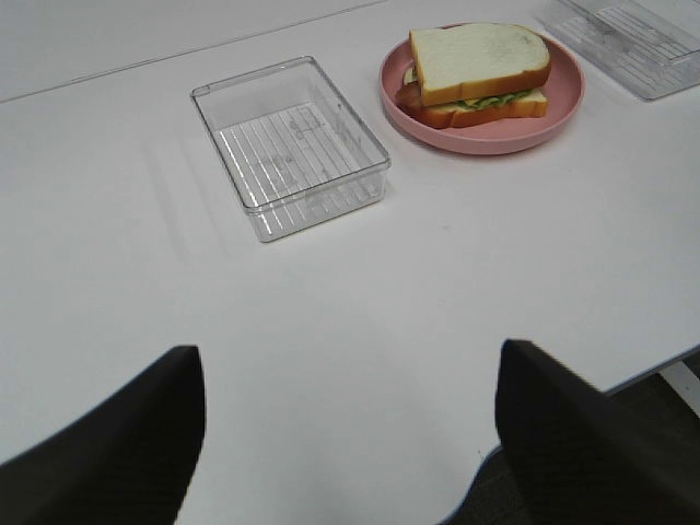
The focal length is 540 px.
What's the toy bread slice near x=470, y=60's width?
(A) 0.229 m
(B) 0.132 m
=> (B)
